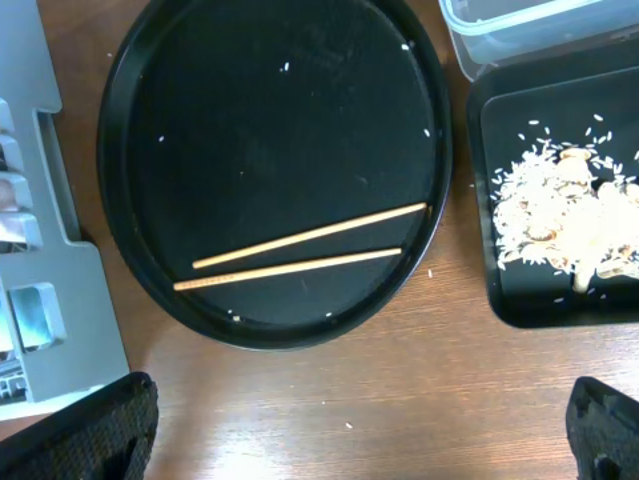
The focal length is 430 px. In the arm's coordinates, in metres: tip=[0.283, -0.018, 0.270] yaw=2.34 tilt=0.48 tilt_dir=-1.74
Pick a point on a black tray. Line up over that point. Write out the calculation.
Black tray: at (610, 80)
Going straight down, the gripper lands at: (460, 266)
Error right in the image ≈ 0.107 m
Error up in the image ≈ 0.142 m
Image right, in the arm's axes = (cos(yaw), sin(yaw)) = (cos(2.34), sin(2.34)) = (-0.696, 0.718)
Image up, in the arm's axes = (-sin(yaw), cos(yaw)) = (-0.718, -0.696)
Move = error right * image right + error up * image up = 0.107 * (-0.696, 0.718) + 0.142 * (-0.718, -0.696) = (-0.176, -0.022) m
Target = tip + move = (0.283, -0.018) + (-0.176, -0.022) = (0.107, -0.040) m
Distance to move = sqrt((-0.176)^2 + (-0.022)^2) = 0.177 m
Lined up before moving (within 0.02 m)? 0.177 >= 0.02, so no
